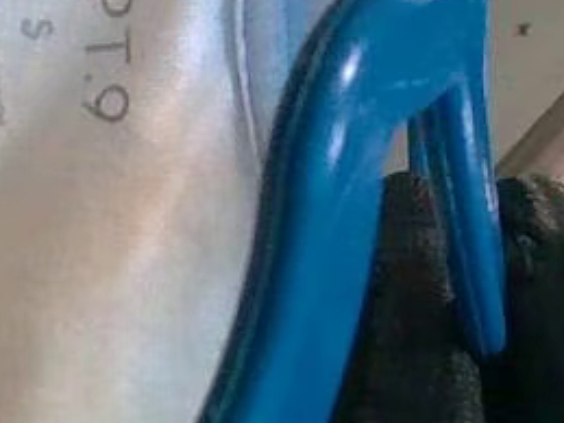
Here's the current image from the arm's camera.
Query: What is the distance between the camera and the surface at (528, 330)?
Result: 6.8 centimetres
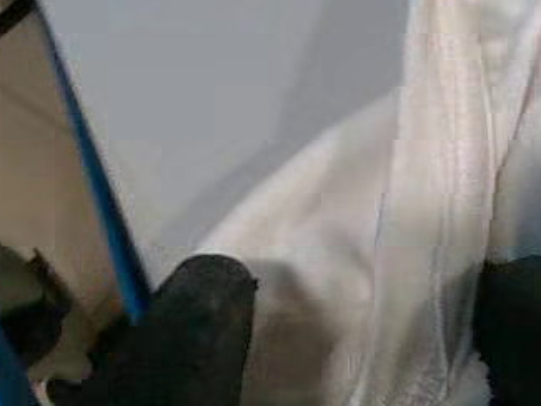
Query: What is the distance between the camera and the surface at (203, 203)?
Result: 13.4 centimetres
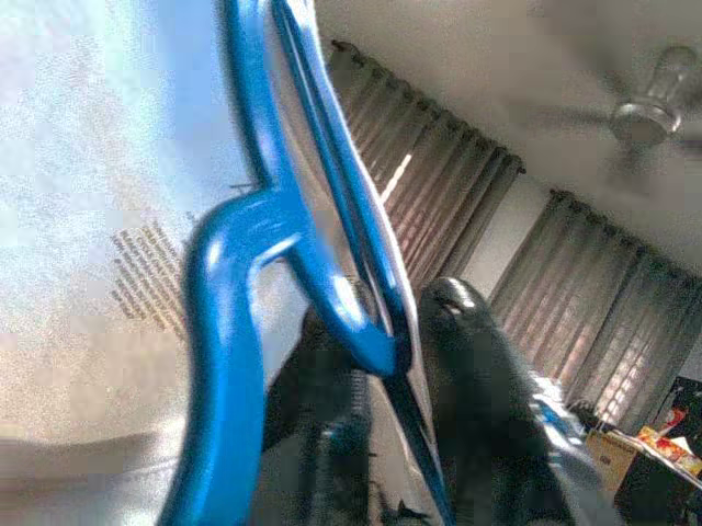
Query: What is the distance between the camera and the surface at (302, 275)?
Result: 6.5 centimetres
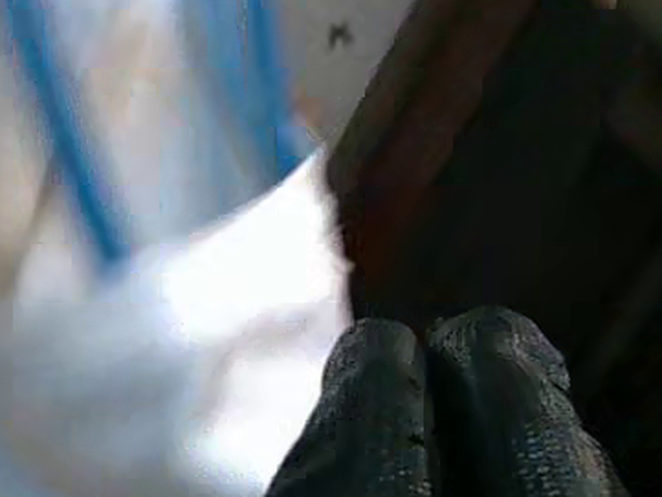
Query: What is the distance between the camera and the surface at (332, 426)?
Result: 6.8 centimetres
